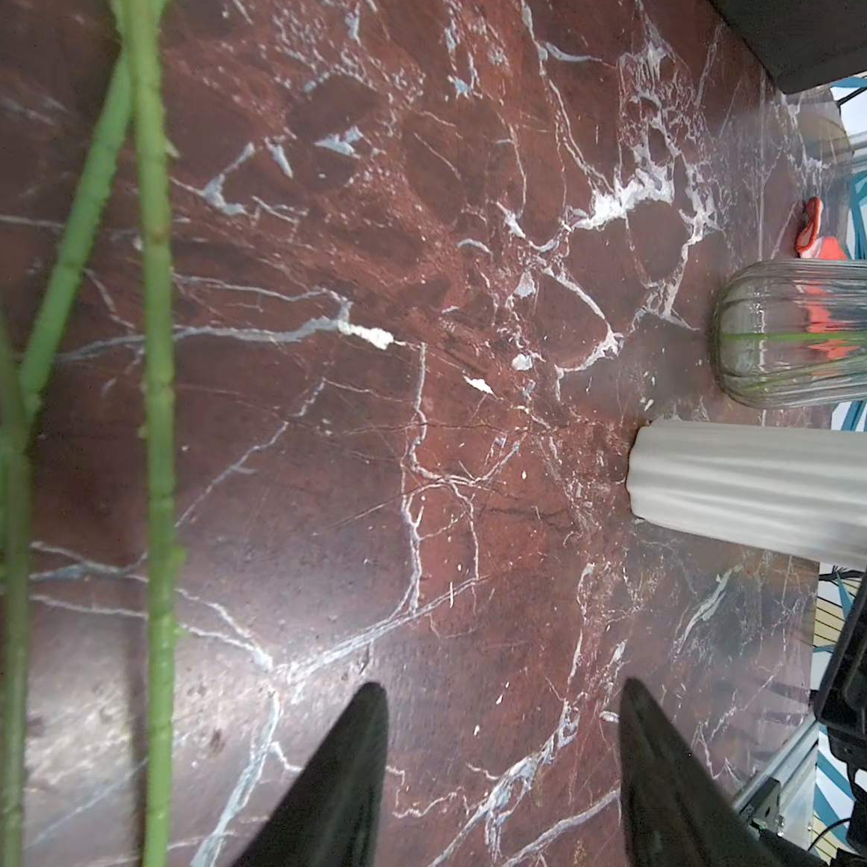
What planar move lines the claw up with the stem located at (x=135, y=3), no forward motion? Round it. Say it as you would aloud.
Left by eight centimetres, then up by eleven centimetres.
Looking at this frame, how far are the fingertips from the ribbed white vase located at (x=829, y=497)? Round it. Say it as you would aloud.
Twenty centimetres.
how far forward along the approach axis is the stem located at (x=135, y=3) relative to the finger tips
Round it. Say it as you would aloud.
Eight centimetres.
